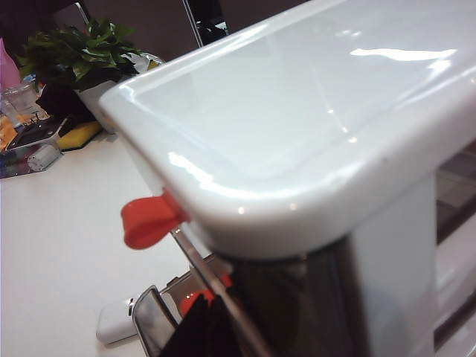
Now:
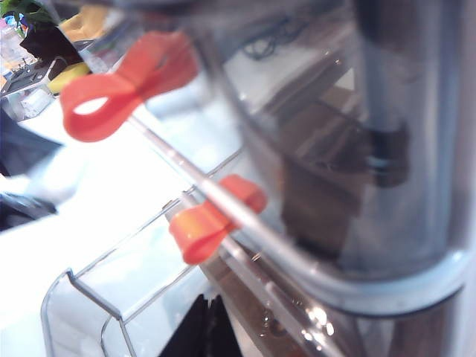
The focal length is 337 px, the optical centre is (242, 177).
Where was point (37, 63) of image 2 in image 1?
[49, 119]
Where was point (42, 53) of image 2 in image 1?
[55, 111]
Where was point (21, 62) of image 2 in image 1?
[33, 116]
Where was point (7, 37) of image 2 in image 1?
[22, 92]
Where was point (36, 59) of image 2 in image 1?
[49, 116]
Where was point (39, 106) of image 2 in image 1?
[46, 161]
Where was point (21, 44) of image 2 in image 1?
[37, 101]
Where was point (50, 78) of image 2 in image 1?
[60, 135]
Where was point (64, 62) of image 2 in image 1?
[75, 120]
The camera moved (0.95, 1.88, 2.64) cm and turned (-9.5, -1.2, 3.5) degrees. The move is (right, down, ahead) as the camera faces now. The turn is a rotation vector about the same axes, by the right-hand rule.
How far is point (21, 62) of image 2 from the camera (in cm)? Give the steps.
Same point in image 1: (33, 116)
Lens distortion: small
Without the rotation = (33, 116) rotated by (9.5, 1.2, -3.5) degrees = (29, 71)
Parallax in y = 71 - 62 = 9 px, too small to triangulate
Estimated depth ≈ 107.4 cm
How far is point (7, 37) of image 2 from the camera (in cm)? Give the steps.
Same point in image 1: (22, 92)
Lens distortion: small
Without the rotation = (22, 92) rotated by (9.5, 1.2, -3.5) degrees = (14, 45)
Parallax in y = 45 - 37 = 8 px, too small to triangulate
Estimated depth ≈ 110.7 cm
